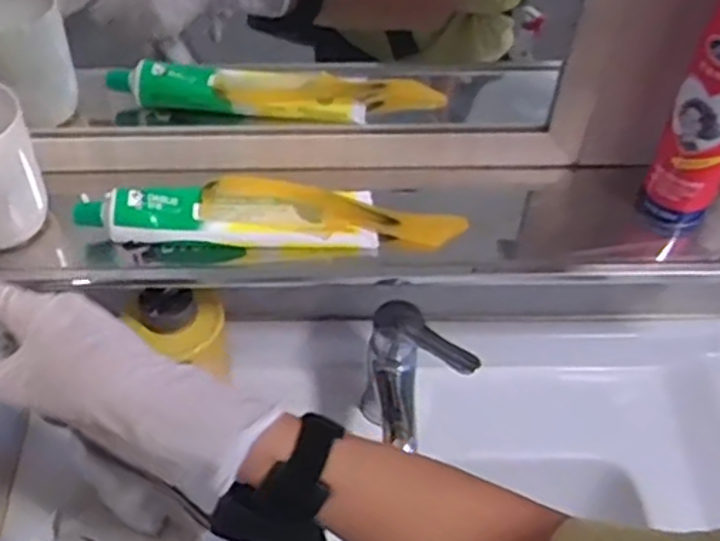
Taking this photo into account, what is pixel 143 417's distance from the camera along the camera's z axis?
0.43 m

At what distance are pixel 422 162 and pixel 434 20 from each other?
343 millimetres

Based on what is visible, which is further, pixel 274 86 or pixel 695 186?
pixel 274 86

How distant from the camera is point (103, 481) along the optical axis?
0.54 meters

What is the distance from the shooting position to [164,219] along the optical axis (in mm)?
546

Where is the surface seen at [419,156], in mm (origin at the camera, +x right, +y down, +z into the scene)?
(46, -87, 618)

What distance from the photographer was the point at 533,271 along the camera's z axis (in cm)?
56.6

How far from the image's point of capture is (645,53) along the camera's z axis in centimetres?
61.9

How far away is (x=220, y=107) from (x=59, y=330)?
25.9cm

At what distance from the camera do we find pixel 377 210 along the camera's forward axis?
0.57 m

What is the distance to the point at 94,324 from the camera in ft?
1.48

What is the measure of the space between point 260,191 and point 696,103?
0.29 m

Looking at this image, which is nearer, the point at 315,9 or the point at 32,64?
the point at 32,64

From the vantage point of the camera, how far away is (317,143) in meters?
0.60

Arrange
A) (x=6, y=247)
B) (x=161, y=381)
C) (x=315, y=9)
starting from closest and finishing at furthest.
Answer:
(x=161, y=381)
(x=6, y=247)
(x=315, y=9)

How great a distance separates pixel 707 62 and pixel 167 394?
0.38 m

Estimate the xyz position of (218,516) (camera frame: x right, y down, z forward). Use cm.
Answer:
(-8.5, 14.8, 47.6)

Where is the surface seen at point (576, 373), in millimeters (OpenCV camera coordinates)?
(225, 107, 837)

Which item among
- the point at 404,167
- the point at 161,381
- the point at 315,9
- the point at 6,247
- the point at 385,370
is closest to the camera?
the point at 161,381

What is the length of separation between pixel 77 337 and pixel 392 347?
0.33 m

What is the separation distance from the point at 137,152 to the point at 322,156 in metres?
0.14

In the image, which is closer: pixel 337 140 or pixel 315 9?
pixel 337 140

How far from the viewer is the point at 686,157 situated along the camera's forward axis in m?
0.55
